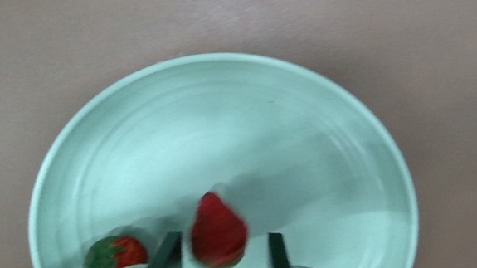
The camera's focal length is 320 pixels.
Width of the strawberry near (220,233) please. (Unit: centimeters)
It measures about 2.8 centimetres.
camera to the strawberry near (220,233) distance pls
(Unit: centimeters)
15.5 centimetres.
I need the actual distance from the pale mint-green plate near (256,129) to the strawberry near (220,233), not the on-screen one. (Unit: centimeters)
Estimated: 5.6 centimetres.
